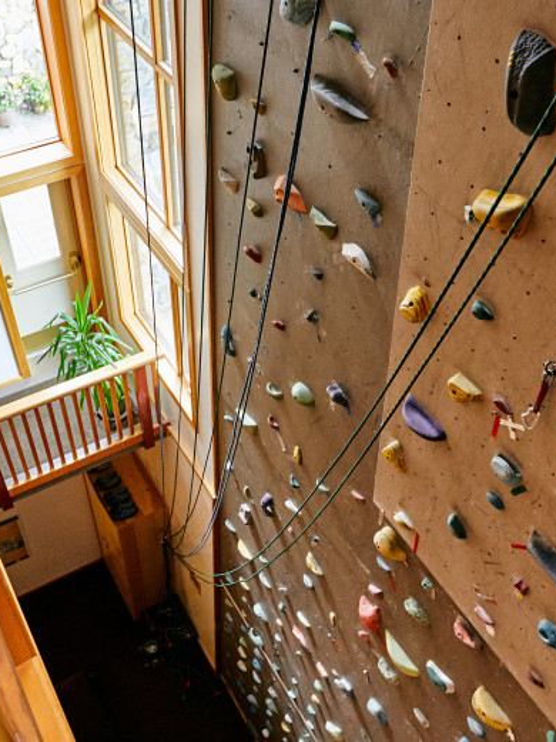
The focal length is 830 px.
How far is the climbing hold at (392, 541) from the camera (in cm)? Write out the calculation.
Edge pixels: (381, 528), (406, 561)
True span ~ 14.3 cm
Span in the image = sqrt((406 - 381)**2 + (561 - 528)**2) = 41 px
Depth = focal length * true span / span in the image = 830 * 14.3 / 41 = 289.5 cm
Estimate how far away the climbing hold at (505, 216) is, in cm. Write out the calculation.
Edge pixels: (472, 204), (529, 218)
True span ~ 12.4 cm
Span in the image = sqrt((529 - 472)**2 + (218 - 204)**2) = 59 px
Depth = focal length * true span / span in the image = 830 * 12.4 / 59 = 174.4 cm
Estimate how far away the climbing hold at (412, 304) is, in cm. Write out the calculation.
Edge pixels: (415, 285), (415, 323)
True span ~ 9.8 cm
Span in the image = 323 - 285 = 38 px
Depth = focal length * true span / span in the image = 830 * 9.8 / 38 = 214.1 cm
